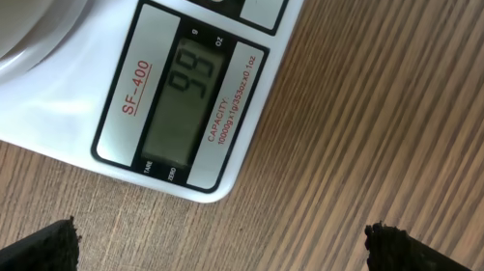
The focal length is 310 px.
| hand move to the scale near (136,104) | 3.7 cm left / 2.5 cm up / 4.8 cm forward |
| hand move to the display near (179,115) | 2.1 cm left / 2.0 cm up / 4.9 cm forward |
